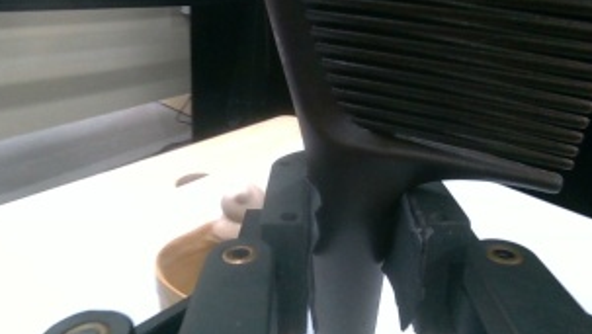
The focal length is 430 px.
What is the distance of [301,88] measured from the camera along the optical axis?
8.1 centimetres

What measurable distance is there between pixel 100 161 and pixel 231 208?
5.286ft

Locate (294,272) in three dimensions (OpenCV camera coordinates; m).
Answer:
(0.000, 0.020, 0.079)

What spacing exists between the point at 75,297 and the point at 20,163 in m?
1.520

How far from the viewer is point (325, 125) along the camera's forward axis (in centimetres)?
8.2

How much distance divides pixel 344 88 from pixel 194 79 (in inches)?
53.72

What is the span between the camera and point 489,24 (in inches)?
2.66

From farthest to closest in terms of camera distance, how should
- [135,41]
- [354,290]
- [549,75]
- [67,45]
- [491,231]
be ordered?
[135,41] > [67,45] > [491,231] > [354,290] > [549,75]

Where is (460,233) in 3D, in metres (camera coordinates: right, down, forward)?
(0.030, 0.012, 0.076)

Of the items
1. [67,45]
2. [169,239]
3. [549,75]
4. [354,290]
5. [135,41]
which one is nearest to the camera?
[549,75]

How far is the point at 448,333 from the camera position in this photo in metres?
0.081

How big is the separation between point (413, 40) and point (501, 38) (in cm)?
1.4

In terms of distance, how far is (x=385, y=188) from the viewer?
0.280ft

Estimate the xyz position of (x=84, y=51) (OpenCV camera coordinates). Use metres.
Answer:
(-0.686, -0.376, 1.389)

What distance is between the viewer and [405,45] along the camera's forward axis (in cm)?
7.3

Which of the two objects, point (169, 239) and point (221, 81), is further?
point (221, 81)

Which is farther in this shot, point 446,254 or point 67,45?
point 67,45

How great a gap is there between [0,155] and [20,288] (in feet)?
5.050

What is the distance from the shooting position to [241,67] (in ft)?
4.762

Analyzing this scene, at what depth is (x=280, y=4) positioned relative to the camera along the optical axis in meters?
0.075

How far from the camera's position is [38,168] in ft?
5.109

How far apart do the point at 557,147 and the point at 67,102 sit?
157.7 centimetres

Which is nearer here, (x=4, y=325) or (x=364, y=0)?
(x=364, y=0)
